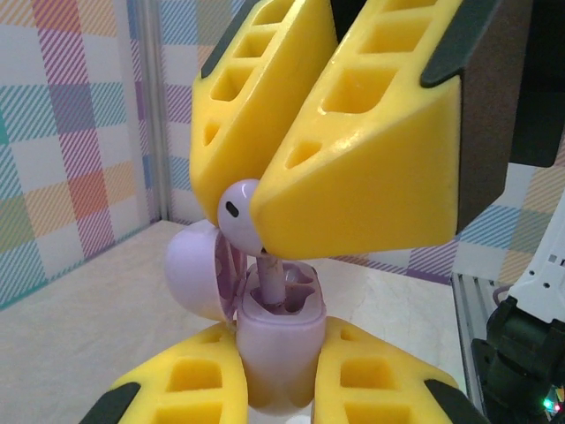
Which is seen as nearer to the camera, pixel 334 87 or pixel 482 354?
pixel 334 87

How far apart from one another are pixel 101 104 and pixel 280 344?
0.793 meters

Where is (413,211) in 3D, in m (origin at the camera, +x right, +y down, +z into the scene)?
(0.024, 0.000, 0.061)

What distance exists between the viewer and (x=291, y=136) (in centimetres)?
6.0

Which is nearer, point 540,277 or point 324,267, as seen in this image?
point 540,277

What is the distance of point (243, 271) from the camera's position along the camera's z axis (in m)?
0.092

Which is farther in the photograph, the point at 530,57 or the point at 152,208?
the point at 152,208

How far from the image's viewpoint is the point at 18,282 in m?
0.610

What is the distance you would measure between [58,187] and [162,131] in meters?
0.293

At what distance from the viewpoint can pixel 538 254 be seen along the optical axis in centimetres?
37.0

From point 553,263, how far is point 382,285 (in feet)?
1.135

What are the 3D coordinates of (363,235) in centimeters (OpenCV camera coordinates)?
(1.6, 0.4, 6.4)

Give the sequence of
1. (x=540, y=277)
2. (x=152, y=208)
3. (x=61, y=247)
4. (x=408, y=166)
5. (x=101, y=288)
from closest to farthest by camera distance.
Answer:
1. (x=408, y=166)
2. (x=540, y=277)
3. (x=101, y=288)
4. (x=61, y=247)
5. (x=152, y=208)

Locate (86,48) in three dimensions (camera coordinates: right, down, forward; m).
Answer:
(-0.370, -0.321, 0.666)

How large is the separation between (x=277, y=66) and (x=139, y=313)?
583mm

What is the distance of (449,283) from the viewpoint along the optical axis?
29.07 inches

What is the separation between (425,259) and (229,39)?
757 mm

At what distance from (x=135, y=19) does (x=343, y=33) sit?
2.737 feet

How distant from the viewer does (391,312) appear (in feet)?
1.999

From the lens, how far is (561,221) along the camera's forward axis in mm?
353

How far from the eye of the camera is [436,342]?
54.4 centimetres

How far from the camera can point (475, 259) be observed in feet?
2.350

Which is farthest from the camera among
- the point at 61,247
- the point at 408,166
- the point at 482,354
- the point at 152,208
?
the point at 152,208
